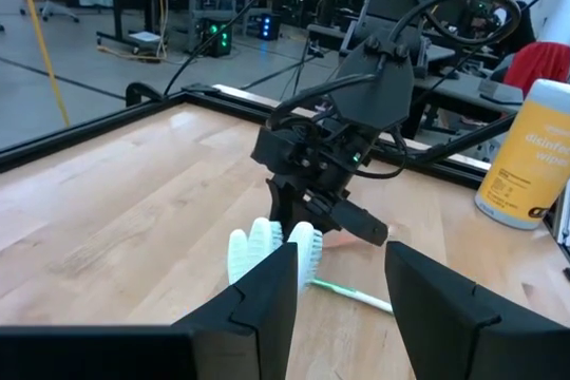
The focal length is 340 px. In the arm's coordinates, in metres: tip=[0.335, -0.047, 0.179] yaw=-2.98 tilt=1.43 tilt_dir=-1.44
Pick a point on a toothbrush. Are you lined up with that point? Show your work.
Toothbrush: pixel (348, 291)
Spot straight below the gripper: below the image
Gap right in the image ≈ 0.072 m
Gap up in the image ≈ 0.169 m
Image right, in the arm's axes = (cos(yaw), sin(yaw)) = (cos(-2.98), sin(-2.98)) = (-0.987, -0.161)
Image up, in the arm's axes = (-sin(yaw), cos(yaw)) = (0.161, -0.987)
Move = gap right · image right + gap up · image up = 0.072 · (-0.987, -0.161) + 0.169 · (0.161, -0.987) = (-0.044, -0.178) m
Goal = tip + move = (0.335, -0.047) + (-0.044, -0.178) = (0.291, -0.225) m
Distance to move = √((-0.044)² + (-0.178)²) = 0.183 m
Lined up (within 0.02 m)? 0.183 ≥ 0.02, so no
